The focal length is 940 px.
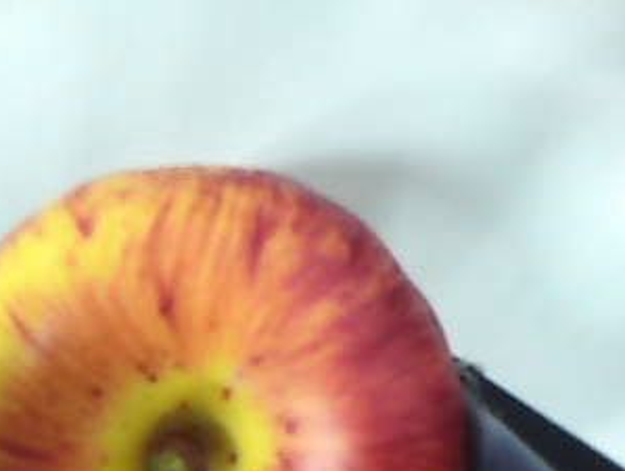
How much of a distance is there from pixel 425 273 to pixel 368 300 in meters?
0.07

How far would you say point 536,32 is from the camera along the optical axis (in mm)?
180

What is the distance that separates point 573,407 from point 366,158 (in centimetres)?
5.9

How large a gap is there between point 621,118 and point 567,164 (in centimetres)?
1.3

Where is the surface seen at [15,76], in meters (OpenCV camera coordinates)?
(-0.060, -0.032, 0.184)

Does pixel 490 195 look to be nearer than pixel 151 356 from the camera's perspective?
No

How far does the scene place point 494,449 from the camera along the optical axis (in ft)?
0.38

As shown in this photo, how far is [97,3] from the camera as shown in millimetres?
184

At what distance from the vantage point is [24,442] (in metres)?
0.10

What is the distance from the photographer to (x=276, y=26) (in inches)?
7.17

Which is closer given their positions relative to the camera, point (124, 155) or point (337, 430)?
point (337, 430)

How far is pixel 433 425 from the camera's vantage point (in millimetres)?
115

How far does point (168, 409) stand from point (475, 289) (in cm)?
8.7

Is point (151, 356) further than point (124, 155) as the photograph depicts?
No

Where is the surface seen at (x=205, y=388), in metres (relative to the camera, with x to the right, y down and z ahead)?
(-0.012, 0.018, 0.109)

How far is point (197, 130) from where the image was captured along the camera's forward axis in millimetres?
183

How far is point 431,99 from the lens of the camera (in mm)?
181

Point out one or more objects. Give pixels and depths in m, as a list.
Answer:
- apple [193,430]: 0.109 m
- plate [214,11]: 0.183 m
